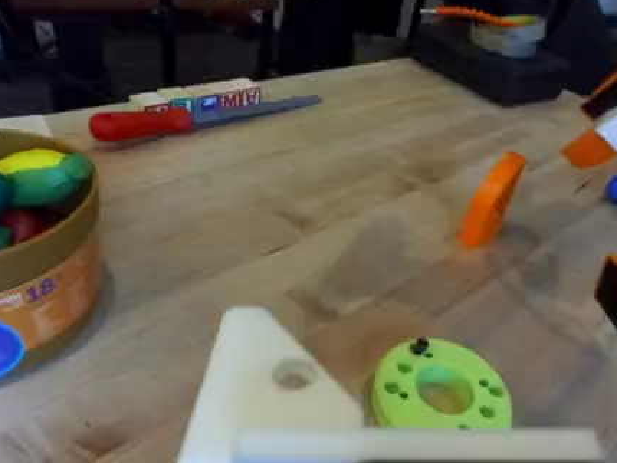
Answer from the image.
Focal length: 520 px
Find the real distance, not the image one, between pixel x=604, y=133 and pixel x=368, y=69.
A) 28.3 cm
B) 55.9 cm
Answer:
B
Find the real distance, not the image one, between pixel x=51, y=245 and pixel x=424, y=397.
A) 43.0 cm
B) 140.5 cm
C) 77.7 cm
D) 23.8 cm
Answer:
D
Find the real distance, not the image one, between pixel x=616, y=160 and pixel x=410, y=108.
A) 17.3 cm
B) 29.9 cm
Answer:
B
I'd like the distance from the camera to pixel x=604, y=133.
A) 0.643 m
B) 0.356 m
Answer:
B
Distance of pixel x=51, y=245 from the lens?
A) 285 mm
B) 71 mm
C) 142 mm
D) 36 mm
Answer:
A
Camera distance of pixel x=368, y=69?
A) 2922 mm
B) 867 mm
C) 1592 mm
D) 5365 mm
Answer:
B
